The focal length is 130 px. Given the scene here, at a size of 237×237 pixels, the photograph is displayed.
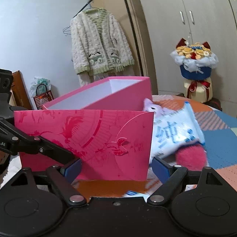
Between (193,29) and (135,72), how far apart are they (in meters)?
0.778

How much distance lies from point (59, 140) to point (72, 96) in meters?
0.343

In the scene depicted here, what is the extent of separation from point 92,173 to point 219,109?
850 mm

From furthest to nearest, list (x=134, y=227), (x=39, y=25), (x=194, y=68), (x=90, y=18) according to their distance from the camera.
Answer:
(x=39, y=25) > (x=90, y=18) > (x=194, y=68) > (x=134, y=227)

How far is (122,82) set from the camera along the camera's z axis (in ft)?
1.621

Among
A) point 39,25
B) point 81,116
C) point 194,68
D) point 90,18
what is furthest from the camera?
point 39,25

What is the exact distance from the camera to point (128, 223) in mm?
39

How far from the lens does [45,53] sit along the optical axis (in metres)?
1.315

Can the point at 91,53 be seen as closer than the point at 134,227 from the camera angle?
No

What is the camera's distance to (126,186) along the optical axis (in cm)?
21.2

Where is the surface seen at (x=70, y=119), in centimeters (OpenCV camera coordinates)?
(-5.1, 0.0, 13.8)

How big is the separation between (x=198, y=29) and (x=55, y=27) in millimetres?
1511

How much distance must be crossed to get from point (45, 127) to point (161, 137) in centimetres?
18.2

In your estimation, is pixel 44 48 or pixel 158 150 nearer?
pixel 158 150

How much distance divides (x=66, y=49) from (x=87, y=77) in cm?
68.8

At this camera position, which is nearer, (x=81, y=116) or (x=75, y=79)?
(x=81, y=116)

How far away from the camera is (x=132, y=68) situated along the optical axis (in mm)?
1326

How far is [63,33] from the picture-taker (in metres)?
1.331

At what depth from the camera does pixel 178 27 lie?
29.44 inches

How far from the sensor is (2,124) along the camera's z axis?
0.116 meters

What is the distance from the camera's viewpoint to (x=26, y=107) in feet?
4.407

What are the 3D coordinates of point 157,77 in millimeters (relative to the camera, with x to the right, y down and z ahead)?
(333, -351, 1086)

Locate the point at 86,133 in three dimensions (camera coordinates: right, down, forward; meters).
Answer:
(-0.034, 0.016, 0.142)
